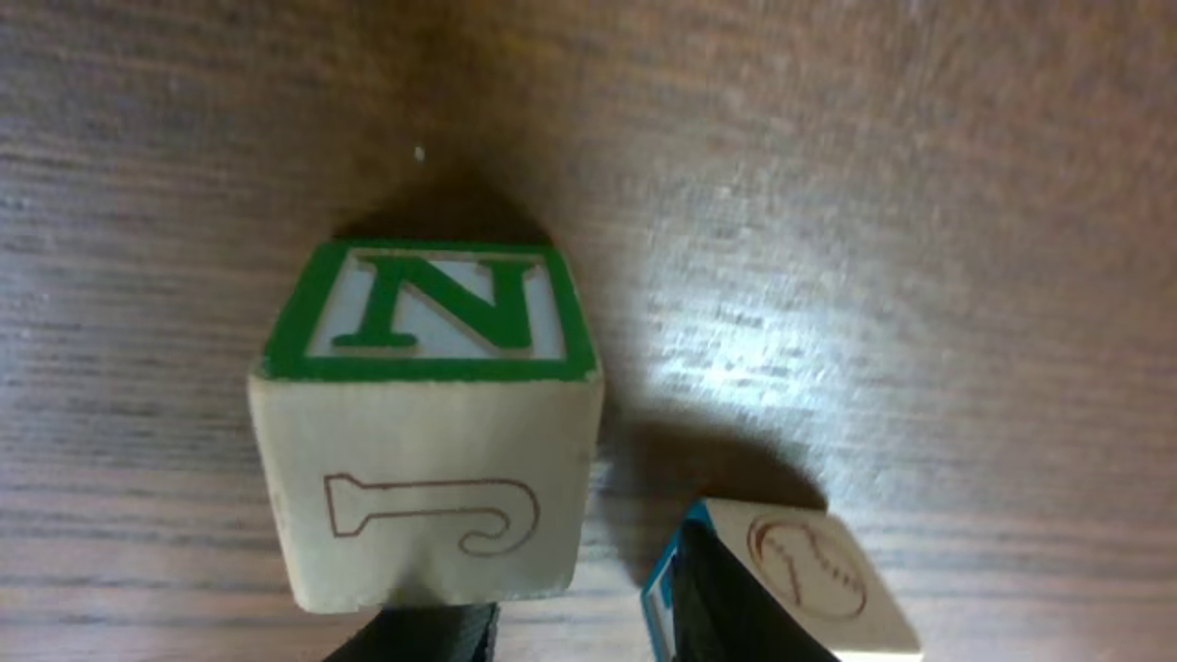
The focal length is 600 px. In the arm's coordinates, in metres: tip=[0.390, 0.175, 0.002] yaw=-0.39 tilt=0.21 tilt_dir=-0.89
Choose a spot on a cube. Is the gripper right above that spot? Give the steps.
Cube: at (427, 379)
Spot straight below the gripper: (573, 506)
Error right in the image ≈ -0.017 m
Error up in the image ≈ 0.047 m
Image right, in the arm's axes = (cos(yaw), sin(yaw)) = (cos(-0.39), sin(-0.39)) = (0.925, -0.380)
Image up, in the arm's axes = (-sin(yaw), cos(yaw)) = (0.380, 0.925)
Move = error right · image right + error up · image up = -0.017 · (0.925, -0.380) + 0.047 · (0.380, 0.925) = (0.002, 0.050) m
Target = tip + move = (0.390, 0.175) + (0.002, 0.050) = (0.392, 0.225) m
Distance to move = √(0.002² + 0.050²) = 0.050 m
Lined up (within 0.02 m)? 0.050 ≥ 0.02, so no
